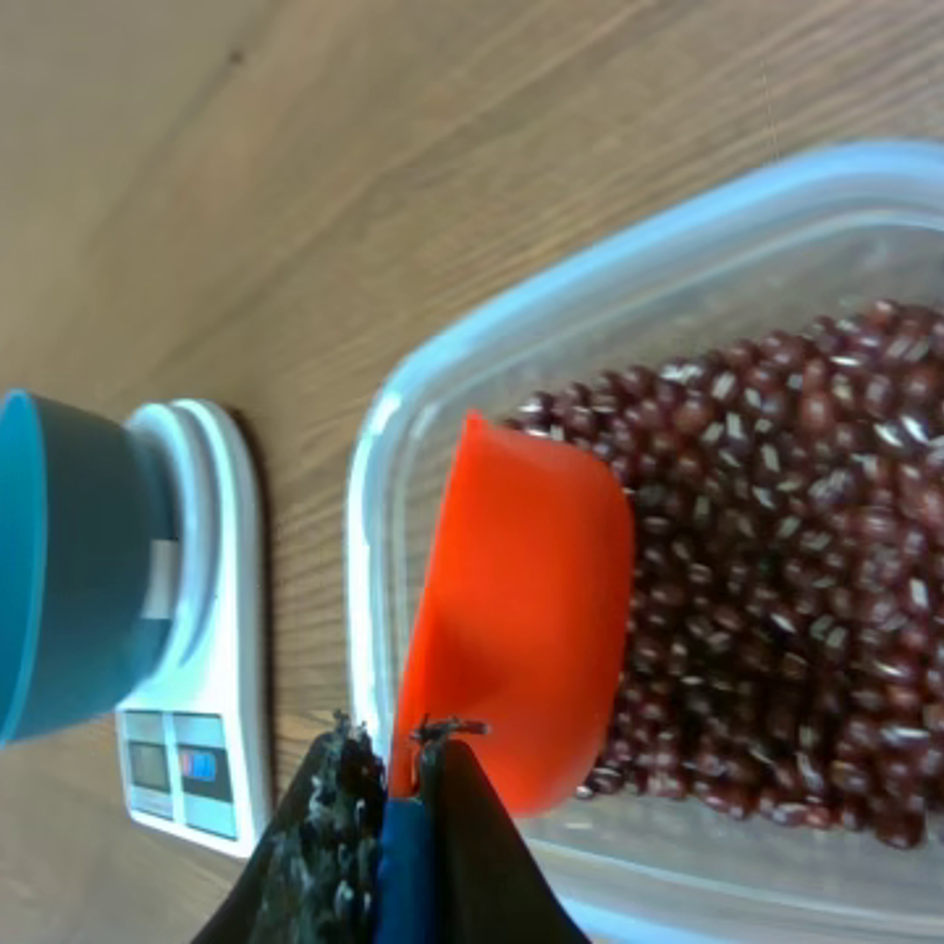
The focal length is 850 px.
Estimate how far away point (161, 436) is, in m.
0.417
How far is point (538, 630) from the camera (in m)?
0.121
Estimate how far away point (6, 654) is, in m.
0.451
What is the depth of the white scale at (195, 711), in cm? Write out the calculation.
True span ≈ 21.5 cm
Opposite edges: (181, 399), (196, 842)
Span in pixels = √((196 − 181)² + (842 − 399)²) = 443 px
Depth = focal length × true span ÷ span in pixels = 850 × 21.5 ÷ 443 = 41.3 cm
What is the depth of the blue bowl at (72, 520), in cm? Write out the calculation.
True span ≈ 13.9 cm
Opposite edges: (61, 726), (80, 409)
Span in pixels = √((80 − 61)² + (726 − 409)²) = 318 px
Depth = focal length × true span ÷ span in pixels = 850 × 13.9 ÷ 318 = 37.2 cm
